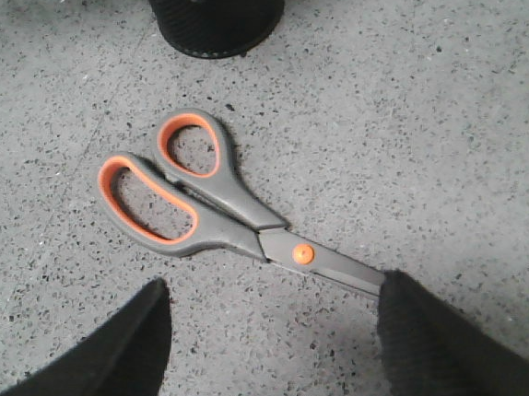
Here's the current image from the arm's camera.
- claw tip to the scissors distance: 11.2 centimetres.
